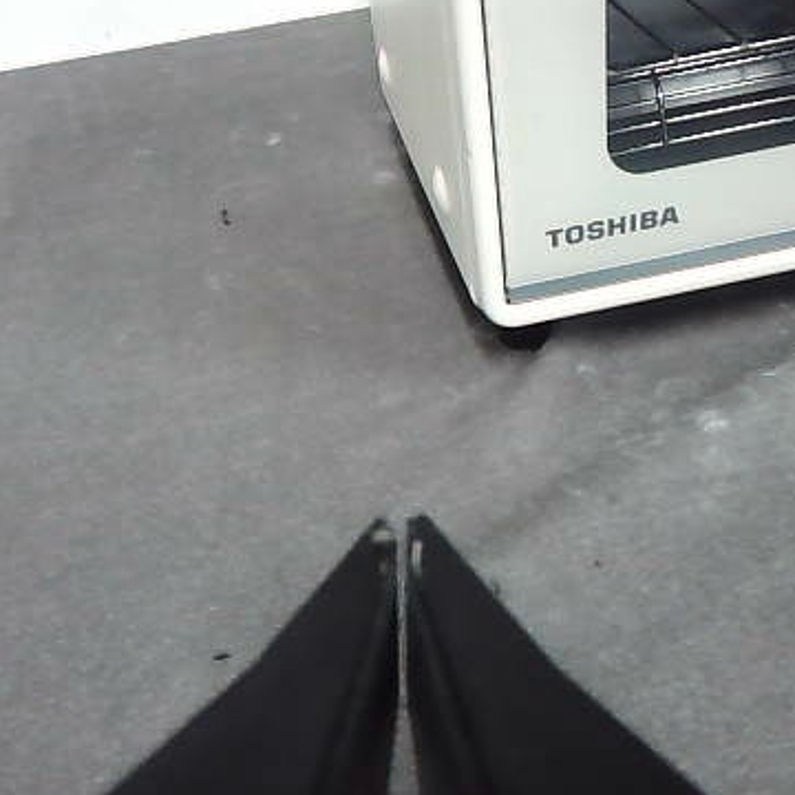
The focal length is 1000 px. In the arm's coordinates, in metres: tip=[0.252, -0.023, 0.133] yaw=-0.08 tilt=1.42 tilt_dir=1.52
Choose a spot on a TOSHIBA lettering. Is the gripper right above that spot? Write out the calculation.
TOSHIBA lettering: pixel (608, 230)
Spot straight below the gripper: below the image
Gap right in the image ≈ 0.055 m
Gap up in the image ≈ 0.176 m
Image right, in the arm's axes = (cos(yaw), sin(yaw)) = (cos(-0.08), sin(-0.08)) = (0.997, -0.080)
Image up, in the arm's axes = (-sin(yaw), cos(yaw)) = (0.080, 0.997)
Move = gap right · image right + gap up · image up = 0.055 · (0.997, -0.080) + 0.176 · (0.080, 0.997) = (0.069, 0.171) m
New position = tip + move = (0.252, -0.023) + (0.069, 0.171) = (0.321, 0.148) m
Length of the move = √(0.069² + 0.171²) = 0.184 m
Lined up (within 0.02 m)? 0.184 ≥ 0.02, so no
